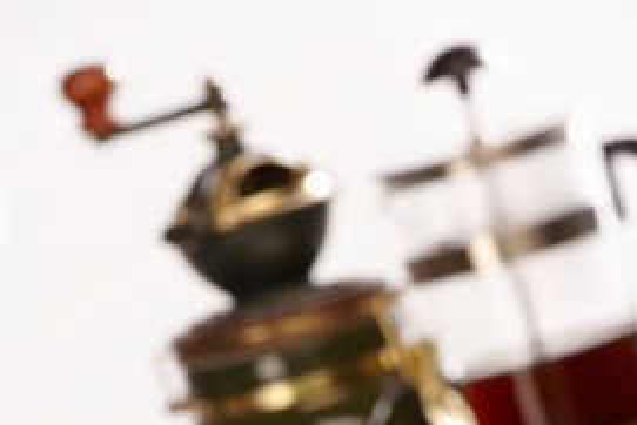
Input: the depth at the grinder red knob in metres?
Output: 1.4 meters
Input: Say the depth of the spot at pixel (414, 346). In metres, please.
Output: 1.4 meters
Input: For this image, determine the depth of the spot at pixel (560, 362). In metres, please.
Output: 1.5 meters
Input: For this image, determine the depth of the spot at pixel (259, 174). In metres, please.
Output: 1.4 meters
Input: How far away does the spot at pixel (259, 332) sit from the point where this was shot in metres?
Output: 1.4 meters
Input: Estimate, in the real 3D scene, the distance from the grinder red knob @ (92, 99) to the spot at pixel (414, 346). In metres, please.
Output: 0.2 meters
